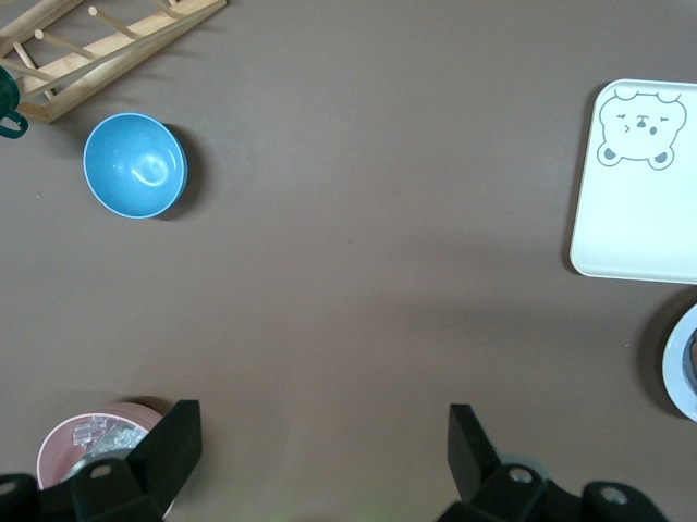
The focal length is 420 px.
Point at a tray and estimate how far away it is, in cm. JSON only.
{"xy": [635, 228], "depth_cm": 59.0}
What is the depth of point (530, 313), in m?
0.618
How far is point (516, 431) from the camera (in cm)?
65.1
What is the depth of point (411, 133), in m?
0.579
